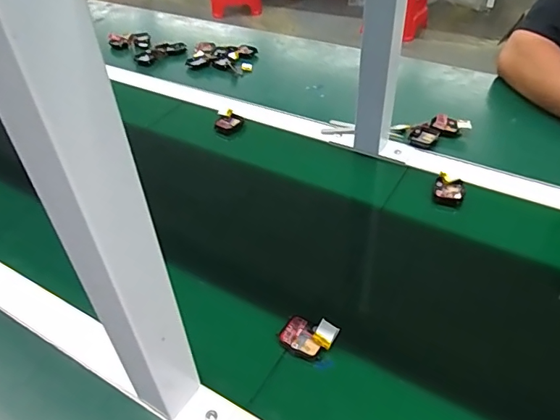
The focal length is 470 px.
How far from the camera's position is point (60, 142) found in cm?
21.7

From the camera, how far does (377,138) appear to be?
65.1 cm

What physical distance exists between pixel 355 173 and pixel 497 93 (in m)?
0.317

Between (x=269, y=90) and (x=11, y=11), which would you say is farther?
(x=269, y=90)

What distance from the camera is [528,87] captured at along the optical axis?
0.760 metres

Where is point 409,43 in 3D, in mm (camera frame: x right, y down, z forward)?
(749, -965, 2719)

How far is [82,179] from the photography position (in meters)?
0.238

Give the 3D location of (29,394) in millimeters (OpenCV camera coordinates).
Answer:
(-224, 165, 420)

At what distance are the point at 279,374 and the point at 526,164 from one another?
0.507 meters

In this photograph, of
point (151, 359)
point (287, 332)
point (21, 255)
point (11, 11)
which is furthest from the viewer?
point (21, 255)

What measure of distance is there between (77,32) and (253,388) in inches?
12.86

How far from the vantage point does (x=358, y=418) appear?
40.5cm

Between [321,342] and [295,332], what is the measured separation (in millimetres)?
30

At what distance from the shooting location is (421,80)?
825mm

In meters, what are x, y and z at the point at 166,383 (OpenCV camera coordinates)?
(-0.091, 0.140, 0.378)

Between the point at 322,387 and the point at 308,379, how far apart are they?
0.048ft

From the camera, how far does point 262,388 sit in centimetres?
42.2

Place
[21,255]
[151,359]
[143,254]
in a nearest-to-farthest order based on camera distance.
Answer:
[143,254] → [151,359] → [21,255]

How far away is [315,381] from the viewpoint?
0.429 m

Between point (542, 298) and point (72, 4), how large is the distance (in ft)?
3.190

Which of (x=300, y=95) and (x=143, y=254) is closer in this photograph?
(x=143, y=254)

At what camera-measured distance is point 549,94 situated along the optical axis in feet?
2.385

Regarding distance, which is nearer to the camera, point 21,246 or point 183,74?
point 21,246
